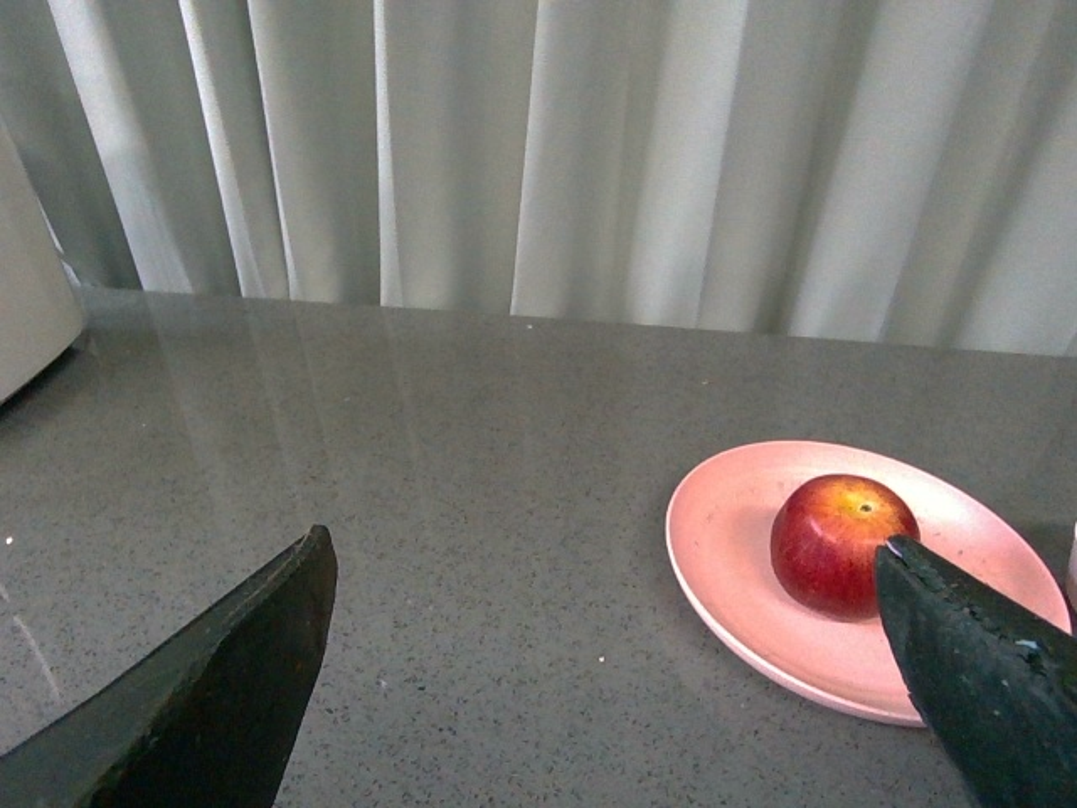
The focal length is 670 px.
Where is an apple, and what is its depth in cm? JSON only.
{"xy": [832, 522], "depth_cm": 36.2}
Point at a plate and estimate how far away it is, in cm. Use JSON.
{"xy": [761, 635], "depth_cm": 37.6}
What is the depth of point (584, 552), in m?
0.437
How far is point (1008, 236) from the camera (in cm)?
65.5
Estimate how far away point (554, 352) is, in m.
0.688
